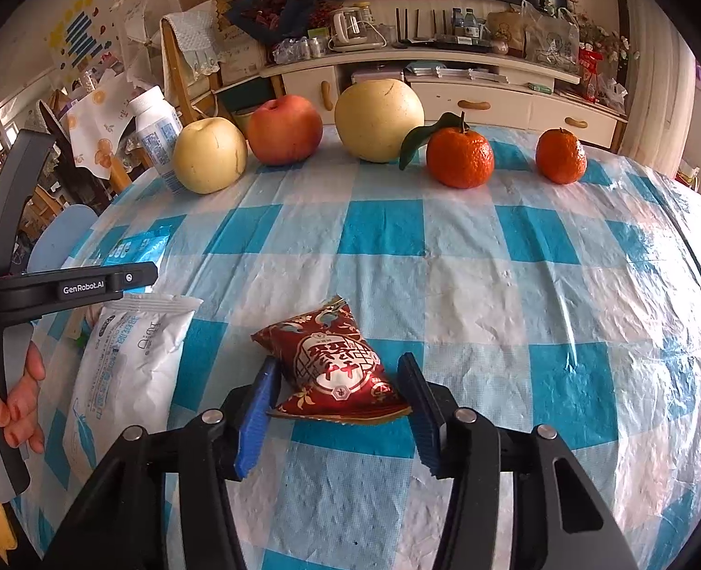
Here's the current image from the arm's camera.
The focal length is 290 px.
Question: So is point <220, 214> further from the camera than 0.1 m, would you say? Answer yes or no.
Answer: yes

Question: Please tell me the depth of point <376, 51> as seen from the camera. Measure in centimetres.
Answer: 89.3 cm

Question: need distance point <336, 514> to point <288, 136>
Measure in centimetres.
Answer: 28.1 cm

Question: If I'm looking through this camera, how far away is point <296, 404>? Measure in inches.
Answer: 3.7 in

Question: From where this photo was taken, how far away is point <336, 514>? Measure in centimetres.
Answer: 9.0 cm

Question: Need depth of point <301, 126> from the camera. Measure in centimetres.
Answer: 23.5 cm

